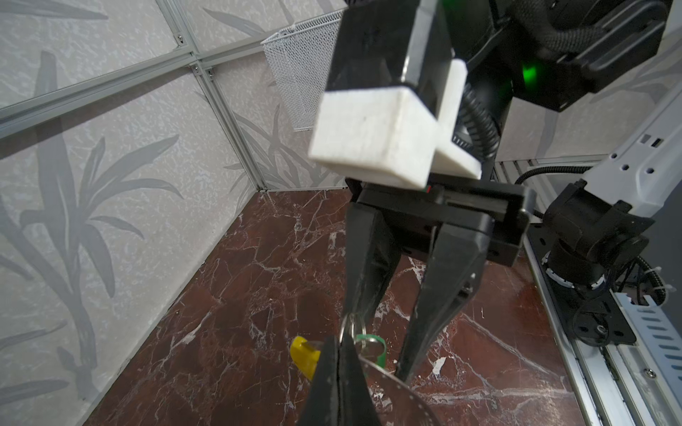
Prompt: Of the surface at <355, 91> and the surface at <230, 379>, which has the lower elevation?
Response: the surface at <230, 379>

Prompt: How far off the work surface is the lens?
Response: approximately 15.7 in

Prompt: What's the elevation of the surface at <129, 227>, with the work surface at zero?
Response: approximately 6.3 in

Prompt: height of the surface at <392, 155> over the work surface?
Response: approximately 14.4 in

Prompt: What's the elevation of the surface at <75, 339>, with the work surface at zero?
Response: approximately 3.2 in

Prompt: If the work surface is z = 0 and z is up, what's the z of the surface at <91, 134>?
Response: approximately 12.6 in

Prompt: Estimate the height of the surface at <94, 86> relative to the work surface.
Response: approximately 15.1 in

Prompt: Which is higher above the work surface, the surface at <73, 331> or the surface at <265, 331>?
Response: the surface at <73, 331>

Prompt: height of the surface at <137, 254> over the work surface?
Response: approximately 4.3 in

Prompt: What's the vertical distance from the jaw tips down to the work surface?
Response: approximately 11.9 in

